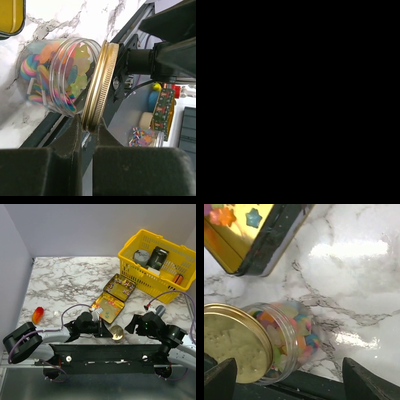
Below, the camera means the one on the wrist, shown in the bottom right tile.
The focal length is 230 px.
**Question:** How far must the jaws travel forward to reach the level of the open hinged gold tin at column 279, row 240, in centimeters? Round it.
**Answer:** 15 cm along the approach axis.

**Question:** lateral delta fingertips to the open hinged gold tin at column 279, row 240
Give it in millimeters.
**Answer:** About 13 mm to the left, I think.

